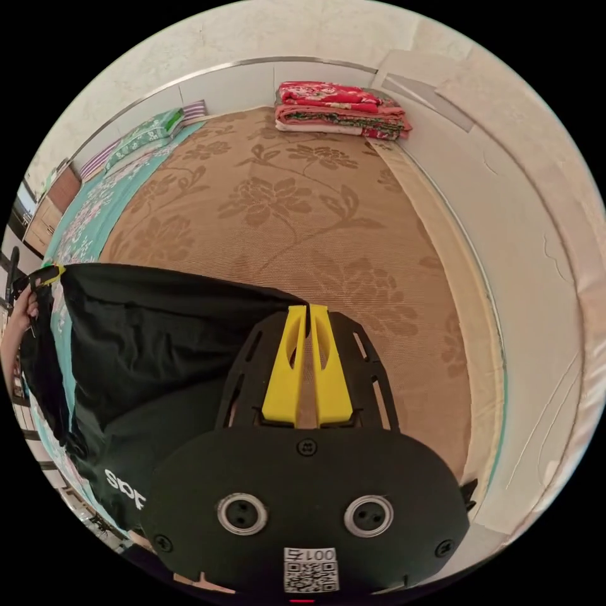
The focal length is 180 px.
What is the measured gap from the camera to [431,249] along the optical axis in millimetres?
321

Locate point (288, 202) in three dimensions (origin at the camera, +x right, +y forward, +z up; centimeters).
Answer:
(-3.3, 33.3, 22.5)

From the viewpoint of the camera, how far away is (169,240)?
301 millimetres

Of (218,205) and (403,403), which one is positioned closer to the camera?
(403,403)

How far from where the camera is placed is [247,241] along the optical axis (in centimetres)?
30.0

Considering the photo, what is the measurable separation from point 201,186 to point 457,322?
0.677m

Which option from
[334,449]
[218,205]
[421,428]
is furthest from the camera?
[218,205]

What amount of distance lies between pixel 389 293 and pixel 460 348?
0.191m

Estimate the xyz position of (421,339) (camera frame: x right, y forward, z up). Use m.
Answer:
(0.204, 0.265, -0.052)

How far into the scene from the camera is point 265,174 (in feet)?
1.176

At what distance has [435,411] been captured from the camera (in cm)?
22.9

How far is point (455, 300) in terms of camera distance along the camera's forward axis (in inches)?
11.31

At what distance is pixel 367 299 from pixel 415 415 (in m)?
0.216

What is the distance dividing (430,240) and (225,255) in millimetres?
438

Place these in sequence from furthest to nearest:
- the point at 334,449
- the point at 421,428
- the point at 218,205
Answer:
the point at 218,205 > the point at 421,428 > the point at 334,449

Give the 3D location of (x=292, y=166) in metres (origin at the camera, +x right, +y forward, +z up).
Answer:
(-0.031, 0.373, 0.370)

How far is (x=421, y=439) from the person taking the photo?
215mm

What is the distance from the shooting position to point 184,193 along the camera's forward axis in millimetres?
344

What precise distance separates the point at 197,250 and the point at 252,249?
0.370ft

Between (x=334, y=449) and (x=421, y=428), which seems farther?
(x=421, y=428)

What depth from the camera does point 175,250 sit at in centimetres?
29.4

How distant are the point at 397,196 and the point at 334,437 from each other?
1.681 feet

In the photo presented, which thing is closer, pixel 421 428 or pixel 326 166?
pixel 421 428
